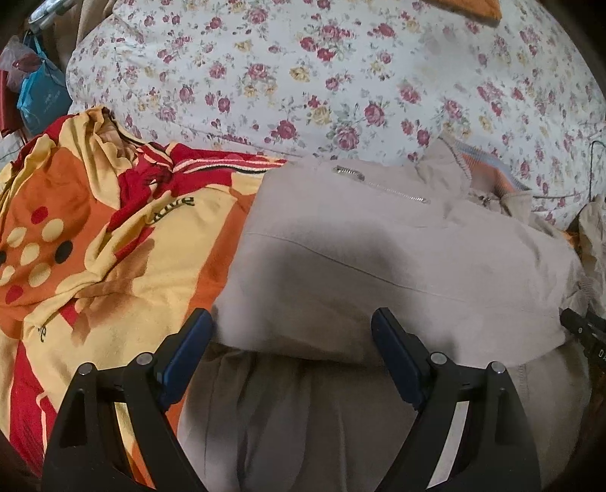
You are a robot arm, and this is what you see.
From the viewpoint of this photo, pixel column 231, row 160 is 0.289 meters away.
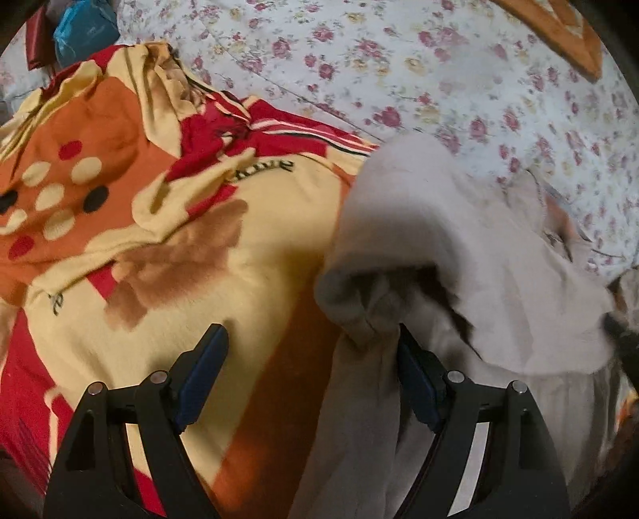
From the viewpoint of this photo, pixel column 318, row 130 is 0.264 meters away.
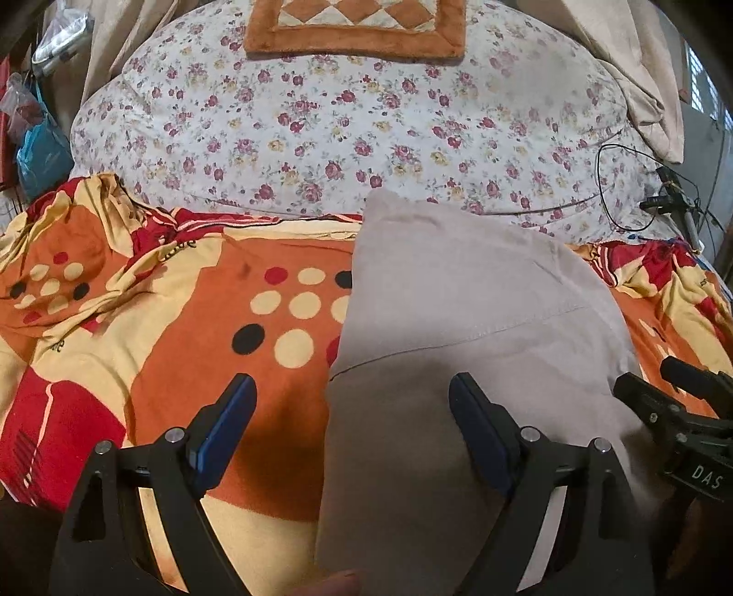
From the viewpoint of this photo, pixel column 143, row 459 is 0.056 meters away.
